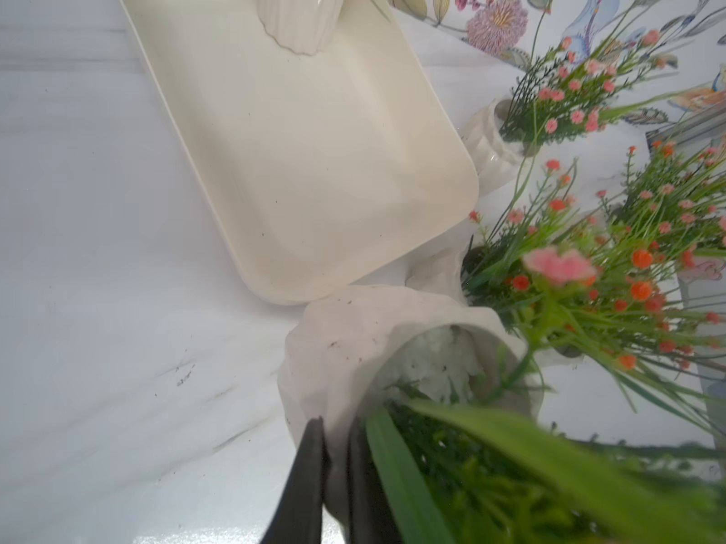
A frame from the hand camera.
- Order point (130, 465) and point (77, 62) by distance to the camera: which is closest?
A) point (77, 62) B) point (130, 465)
- B
- Relative to the camera, is point (110, 227) nearer than point (287, 107)?
A) Yes B) No
- A
- From this vantage point, how far off is point (191, 40)?
A) 12 in B) 6 in C) 8 in D) 18 in
- A
- From where this photo was taken, how far away is point (239, 506)?
A) 17 in B) 10 in
- B
